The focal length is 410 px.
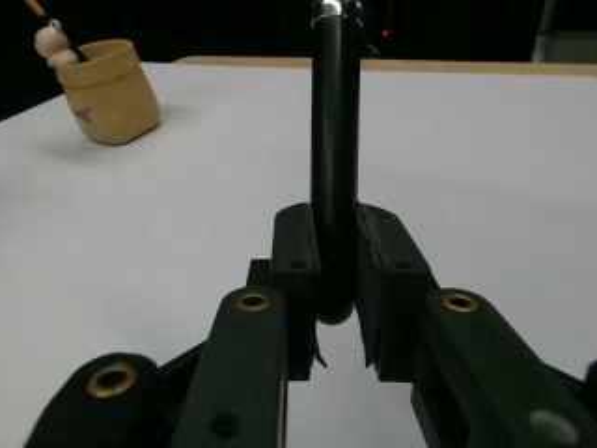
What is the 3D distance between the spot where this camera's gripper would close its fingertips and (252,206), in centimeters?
15.1

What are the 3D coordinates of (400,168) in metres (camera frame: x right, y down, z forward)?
(0.066, -0.036, 0.263)

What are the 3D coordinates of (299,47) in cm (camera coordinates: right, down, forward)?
(0.3, -63.5, 145.6)

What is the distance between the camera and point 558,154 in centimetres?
24.7

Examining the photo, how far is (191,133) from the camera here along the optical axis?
1.211ft

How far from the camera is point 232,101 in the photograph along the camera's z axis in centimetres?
41.9

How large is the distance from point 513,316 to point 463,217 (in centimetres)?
6.7

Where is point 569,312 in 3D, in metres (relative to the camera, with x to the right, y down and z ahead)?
(0.106, 0.035, 0.158)

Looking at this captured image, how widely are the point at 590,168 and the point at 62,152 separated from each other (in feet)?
1.381

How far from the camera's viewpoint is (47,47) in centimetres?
34.6

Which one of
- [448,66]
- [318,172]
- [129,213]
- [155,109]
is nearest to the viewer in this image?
[318,172]

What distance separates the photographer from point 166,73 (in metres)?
0.543

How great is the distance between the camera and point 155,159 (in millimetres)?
338

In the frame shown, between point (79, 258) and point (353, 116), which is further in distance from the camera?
point (79, 258)

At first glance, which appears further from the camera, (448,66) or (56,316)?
(448,66)

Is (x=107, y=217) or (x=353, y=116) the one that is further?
(x=107, y=217)

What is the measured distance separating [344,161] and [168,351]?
0.430ft

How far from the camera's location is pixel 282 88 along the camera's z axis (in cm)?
42.5

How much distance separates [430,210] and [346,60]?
15.5 centimetres

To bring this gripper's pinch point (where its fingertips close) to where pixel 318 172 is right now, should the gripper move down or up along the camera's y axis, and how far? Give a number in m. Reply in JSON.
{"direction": "up", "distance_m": 0.018}

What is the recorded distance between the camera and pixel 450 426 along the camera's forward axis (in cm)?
6.0

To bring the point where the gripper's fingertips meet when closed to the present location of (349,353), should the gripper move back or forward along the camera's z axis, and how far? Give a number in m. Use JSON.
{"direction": "forward", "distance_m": 0.049}

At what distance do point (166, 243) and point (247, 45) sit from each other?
1430 millimetres

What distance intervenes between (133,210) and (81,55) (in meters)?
0.195

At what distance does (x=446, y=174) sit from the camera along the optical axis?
249mm

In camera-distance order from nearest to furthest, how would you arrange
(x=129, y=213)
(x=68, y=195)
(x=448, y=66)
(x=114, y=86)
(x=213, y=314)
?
(x=213, y=314) < (x=129, y=213) < (x=68, y=195) < (x=114, y=86) < (x=448, y=66)

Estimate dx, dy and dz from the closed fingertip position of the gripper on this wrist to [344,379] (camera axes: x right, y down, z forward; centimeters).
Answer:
(0.9, 5.2, 4.0)
